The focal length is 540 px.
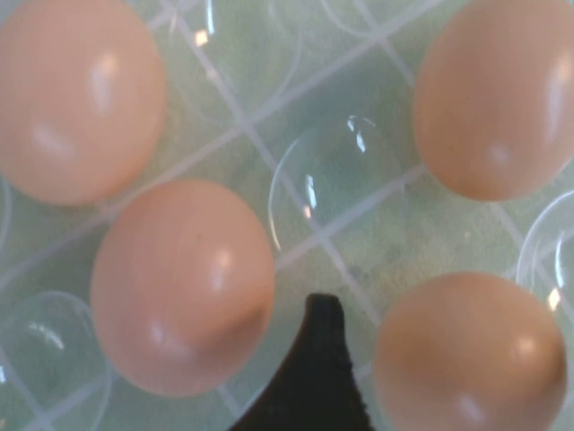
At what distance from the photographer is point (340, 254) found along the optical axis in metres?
0.159

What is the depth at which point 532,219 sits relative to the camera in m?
0.160

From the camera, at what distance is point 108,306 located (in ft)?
0.408

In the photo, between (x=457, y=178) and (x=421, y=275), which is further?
(x=421, y=275)

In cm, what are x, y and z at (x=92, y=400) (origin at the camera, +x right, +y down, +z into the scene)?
(-5.6, 5.2, 15.8)

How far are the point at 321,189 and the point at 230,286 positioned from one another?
50mm

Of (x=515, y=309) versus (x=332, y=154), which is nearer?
(x=515, y=309)

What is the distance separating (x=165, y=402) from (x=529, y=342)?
3.90 inches

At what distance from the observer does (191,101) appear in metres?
0.160

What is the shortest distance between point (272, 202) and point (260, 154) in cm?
1.4

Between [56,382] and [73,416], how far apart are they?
11 millimetres

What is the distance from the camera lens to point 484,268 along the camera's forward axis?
15.9cm

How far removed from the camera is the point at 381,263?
159mm

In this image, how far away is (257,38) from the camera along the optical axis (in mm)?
162

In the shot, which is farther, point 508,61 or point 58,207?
point 58,207

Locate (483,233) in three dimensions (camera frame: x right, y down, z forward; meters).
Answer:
(0.057, 0.004, 0.159)

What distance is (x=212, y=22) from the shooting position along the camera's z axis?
0.161m

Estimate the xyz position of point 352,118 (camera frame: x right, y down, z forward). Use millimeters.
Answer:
(19, -30, 161)

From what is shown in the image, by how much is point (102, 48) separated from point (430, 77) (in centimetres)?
7.6

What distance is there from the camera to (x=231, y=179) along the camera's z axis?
16.0cm
